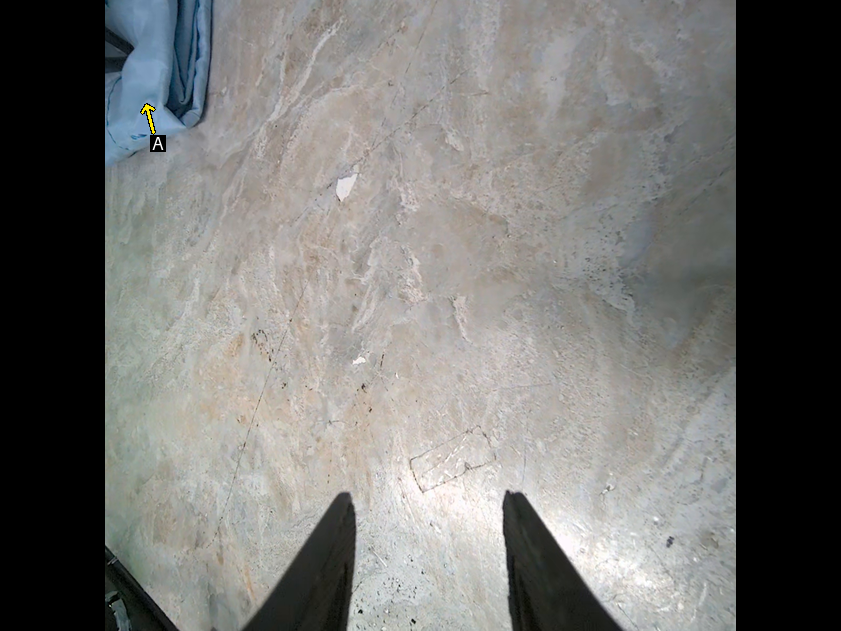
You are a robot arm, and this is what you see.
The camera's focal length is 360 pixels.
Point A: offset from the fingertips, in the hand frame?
Left: 25.8 cm; up: 9.6 cm; forward: 32.2 cm
